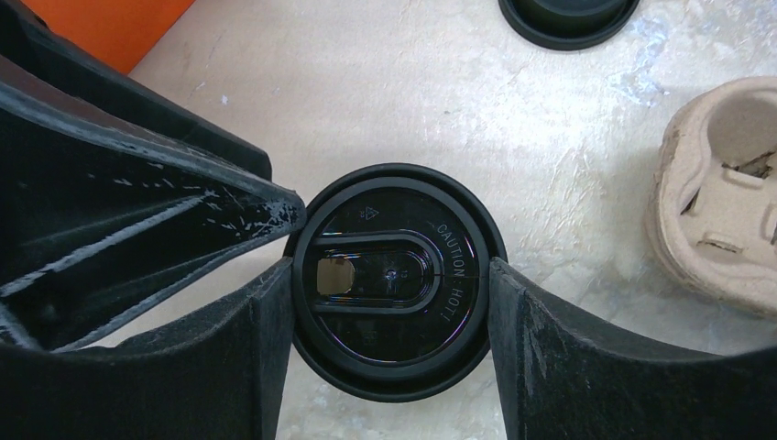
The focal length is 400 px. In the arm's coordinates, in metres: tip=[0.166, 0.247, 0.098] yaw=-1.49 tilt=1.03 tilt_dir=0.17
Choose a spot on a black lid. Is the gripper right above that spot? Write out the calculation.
Black lid: pixel (395, 247)
Going straight down, the gripper lands at: (391, 267)
Offset right in the picture: about 0.003 m
Offset up in the picture: about 0.008 m
Picture right, in the arm's axes = (cos(yaw), sin(yaw)) = (cos(-1.49), sin(-1.49)) = (0.081, -0.997)
Picture up, in the arm's axes = (-sin(yaw), cos(yaw)) = (0.997, 0.081)
Move = offset right * picture right + offset up * picture up = 0.003 * (0.081, -0.997) + 0.008 * (0.997, 0.081) = (0.008, -0.002) m
New position = tip + move = (0.166, 0.247) + (0.008, -0.002) = (0.174, 0.245) m
Distance to move = sqrt(0.008^2 + (-0.002)^2) = 0.008 m
Lined up (within 0.02 m)? 0.008 < 0.02, so yes
